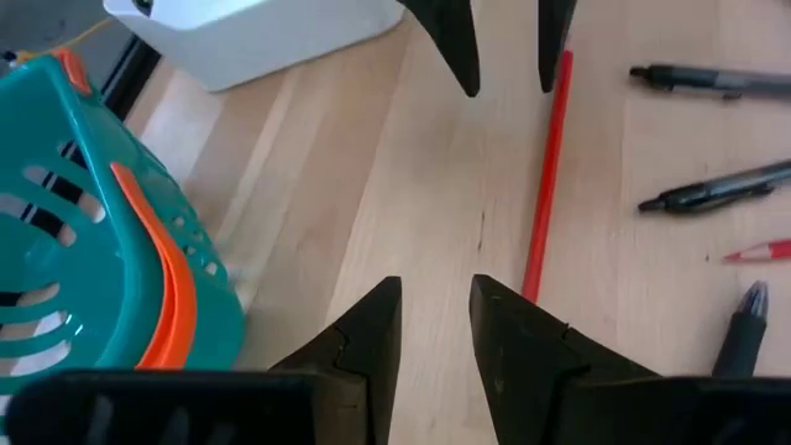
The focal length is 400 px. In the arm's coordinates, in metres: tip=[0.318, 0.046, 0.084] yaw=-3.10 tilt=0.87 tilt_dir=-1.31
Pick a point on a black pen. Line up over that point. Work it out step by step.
Black pen: pixel (701, 197)
Going straight down, the gripper lands at: (470, 357)
Gap right in the picture ≈ 0.114 m
Gap up in the picture ≈ 0.065 m
Picture right, in the arm's axes = (cos(yaw), sin(yaw)) = (cos(-3.10), sin(-3.10)) = (-0.999, -0.042)
Picture up, in the arm's axes = (-sin(yaw), cos(yaw)) = (0.042, -0.999)
Move = gap right * picture right + gap up * picture up = 0.114 * (-0.999, -0.042) + 0.065 * (0.042, -0.999) = (-0.111, -0.070) m
New position = tip + move = (0.318, 0.046) + (-0.111, -0.070) = (0.207, -0.024) m
Distance to move = sqrt((-0.111)^2 + (-0.070)^2) = 0.131 m
Already lined up (within 0.02 m)? 0.131 >= 0.02, so no
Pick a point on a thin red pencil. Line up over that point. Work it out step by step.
Thin red pencil: pixel (532, 283)
Going straight down, the gripper lands at: (470, 357)
Gap right in the picture ≈ 0.033 m
Gap up in the picture ≈ 0.033 m
Picture right, in the arm's axes = (cos(yaw), sin(yaw)) = (cos(-3.10), sin(-3.10)) = (-0.999, -0.042)
Picture up, in the arm's axes = (-sin(yaw), cos(yaw)) = (0.042, -0.999)
Move = gap right * picture right + gap up * picture up = 0.033 * (-0.999, -0.042) + 0.033 * (0.042, -0.999) = (-0.032, -0.034) m
New position = tip + move = (0.318, 0.046) + (-0.032, -0.034) = (0.286, 0.012) m
Distance to move = sqrt((-0.032)^2 + (-0.034)^2) = 0.047 m
Already lined up (within 0.02 m)? 0.047 >= 0.02, so no
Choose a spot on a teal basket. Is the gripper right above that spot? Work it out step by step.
Teal basket: pixel (80, 265)
Going straight down, the gripper lands at: (470, 357)
Gap right in the picture ≈ -0.263 m
Gap up in the picture ≈ 0.072 m
Picture right, in the arm's axes = (cos(yaw), sin(yaw)) = (cos(-3.10), sin(-3.10)) = (-0.999, -0.042)
Picture up, in the arm's axes = (-sin(yaw), cos(yaw)) = (0.042, -0.999)
Move = gap right * picture right + gap up * picture up = -0.263 * (-0.999, -0.042) + 0.072 * (0.042, -0.999) = (0.266, -0.061) m
New position = tip + move = (0.318, 0.046) + (0.266, -0.061) = (0.584, -0.015) m
Distance to move = sqrt(0.266^2 + (-0.061)^2) = 0.273 m
Lined up (within 0.02 m)? 0.273 >= 0.02, so no
